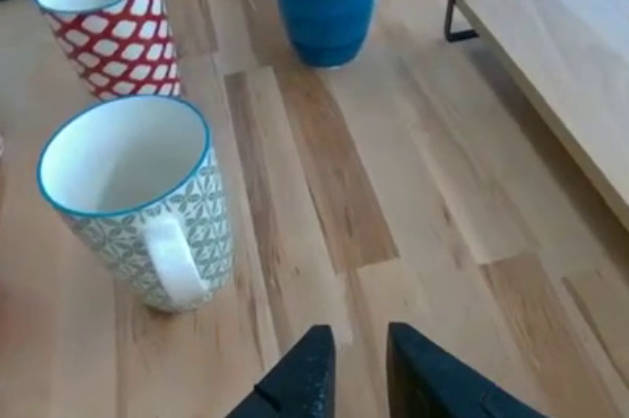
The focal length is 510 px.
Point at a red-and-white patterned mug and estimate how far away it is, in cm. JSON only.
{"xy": [102, 8], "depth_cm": 33.0}
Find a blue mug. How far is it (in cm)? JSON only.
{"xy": [326, 0], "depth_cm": 38.8}
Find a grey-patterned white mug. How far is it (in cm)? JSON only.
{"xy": [131, 181], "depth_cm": 29.4}
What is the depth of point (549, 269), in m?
0.31
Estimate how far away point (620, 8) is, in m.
0.39
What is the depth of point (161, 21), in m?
0.37
